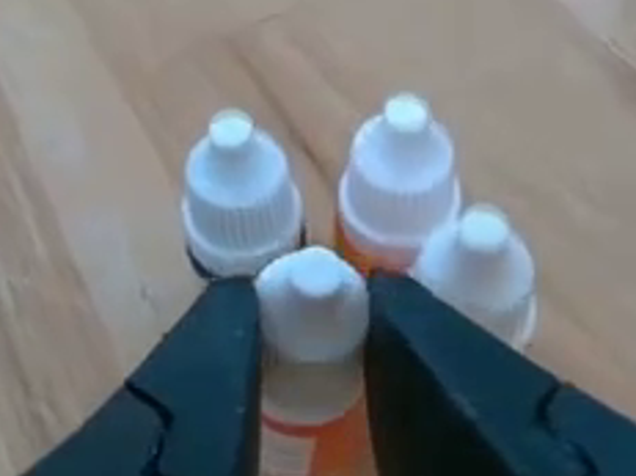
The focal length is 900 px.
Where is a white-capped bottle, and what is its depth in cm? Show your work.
Location: (472, 271)
Endpoints: (436, 232), (535, 298)
Size in pixels = sqrt((535 - 436)^2 + (298 - 232)^2) = 119 px
True size: about 1.4 cm
Depth = focal length * true size / size in pixels = 900 * 1.4 / 119 = 10.6 cm
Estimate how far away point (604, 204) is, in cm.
16.2
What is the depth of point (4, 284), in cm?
16.6
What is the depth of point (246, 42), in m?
0.20
